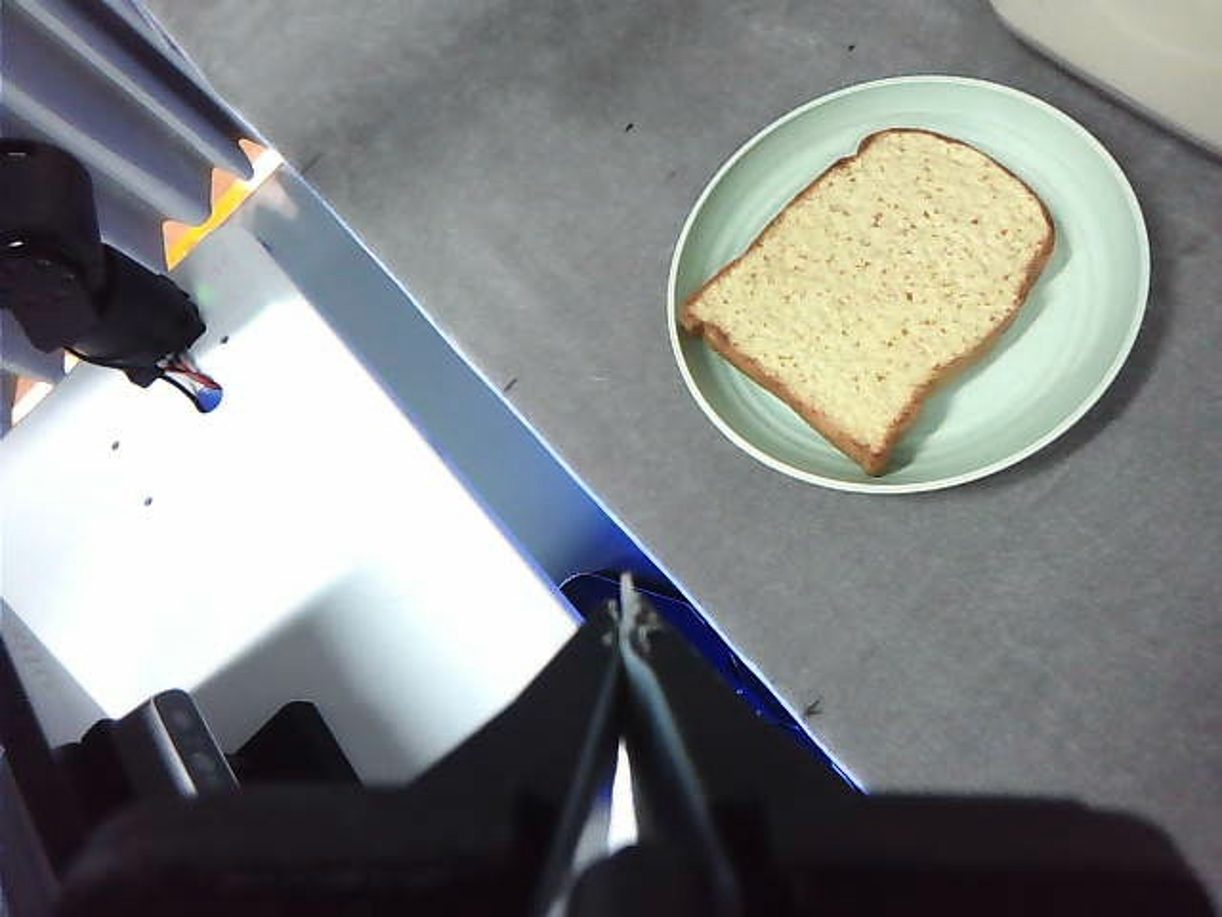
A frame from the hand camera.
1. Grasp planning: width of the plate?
Approx. 19.7 centimeters.
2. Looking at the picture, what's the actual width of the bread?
Approx. 14.1 centimeters.
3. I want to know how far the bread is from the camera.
Approx. 38.2 centimeters.
